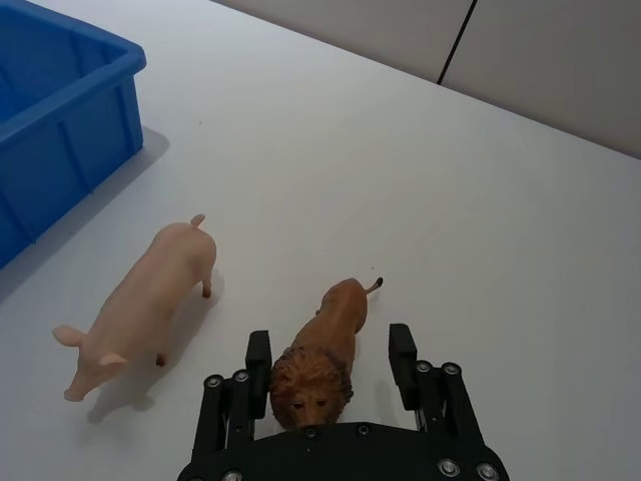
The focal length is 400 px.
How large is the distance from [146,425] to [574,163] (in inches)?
17.21

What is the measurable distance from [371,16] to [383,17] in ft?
0.04

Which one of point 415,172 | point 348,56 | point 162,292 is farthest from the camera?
point 348,56

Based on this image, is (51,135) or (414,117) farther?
(414,117)

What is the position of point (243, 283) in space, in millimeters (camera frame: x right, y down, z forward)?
(-44, 25, 237)

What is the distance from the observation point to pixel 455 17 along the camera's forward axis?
41.2 centimetres

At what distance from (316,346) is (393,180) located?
0.659ft

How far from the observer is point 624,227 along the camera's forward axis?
0.34 meters

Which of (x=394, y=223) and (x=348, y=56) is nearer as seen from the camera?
(x=394, y=223)

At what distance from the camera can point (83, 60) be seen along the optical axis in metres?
0.26

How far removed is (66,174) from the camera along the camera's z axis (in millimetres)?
229

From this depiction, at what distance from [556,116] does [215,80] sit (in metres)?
0.37

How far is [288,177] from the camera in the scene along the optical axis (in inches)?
11.98

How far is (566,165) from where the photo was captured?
1.292ft

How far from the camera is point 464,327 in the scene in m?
0.25

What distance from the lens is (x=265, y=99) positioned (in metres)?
0.37

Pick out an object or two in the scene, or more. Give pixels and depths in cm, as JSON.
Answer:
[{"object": "tabletop", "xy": [401, 180], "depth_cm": 32.8}, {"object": "pig", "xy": [145, 295], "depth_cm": 16.9}, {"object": "brown lion", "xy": [340, 316], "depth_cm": 17.5}]

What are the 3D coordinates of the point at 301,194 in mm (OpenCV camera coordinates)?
(-12, -34, 295)
